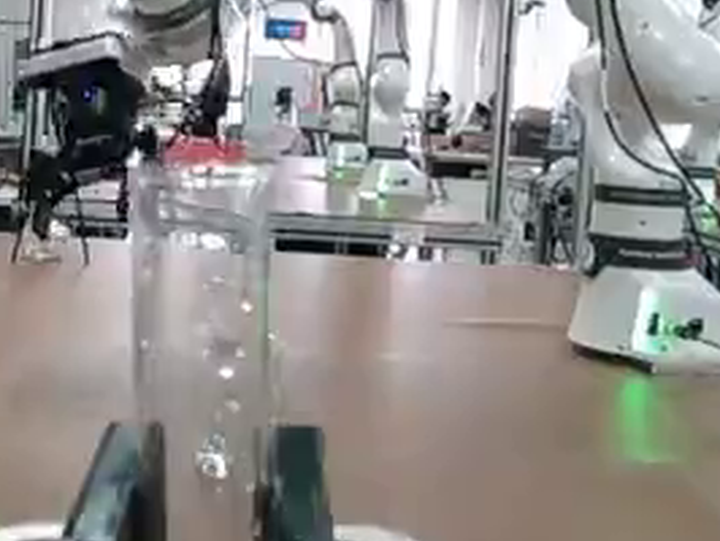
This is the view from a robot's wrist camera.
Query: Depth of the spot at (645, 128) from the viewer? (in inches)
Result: Somewhere near 50.8 in.
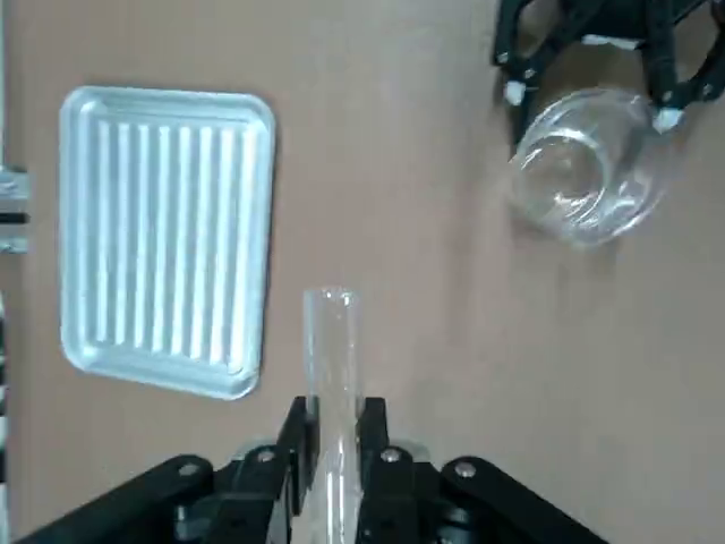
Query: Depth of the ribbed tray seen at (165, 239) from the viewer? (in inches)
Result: Somewhere near 15.3 in.
